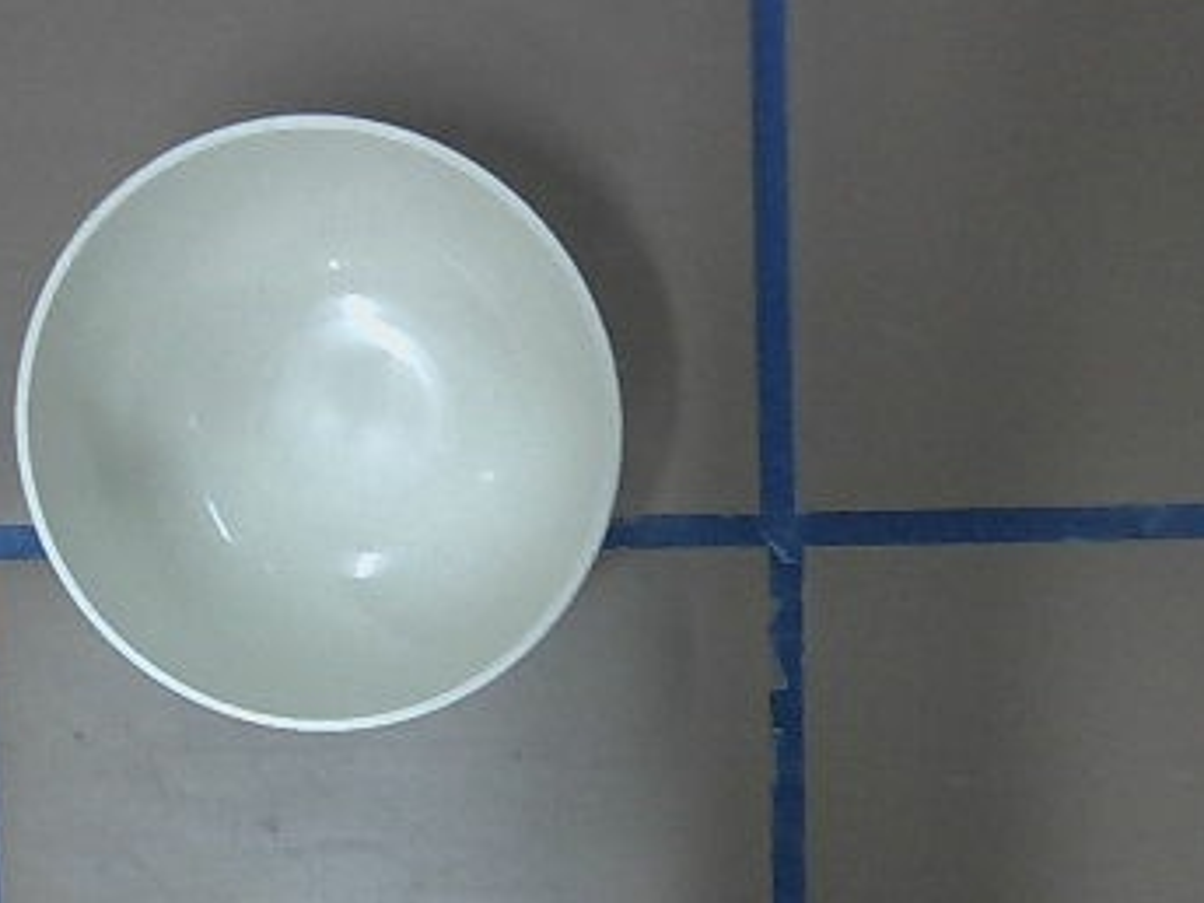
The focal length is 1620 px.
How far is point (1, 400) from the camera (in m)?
0.474
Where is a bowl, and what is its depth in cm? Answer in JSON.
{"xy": [320, 397], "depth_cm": 46.5}
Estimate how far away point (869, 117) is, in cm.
45.1
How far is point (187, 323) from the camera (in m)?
0.443
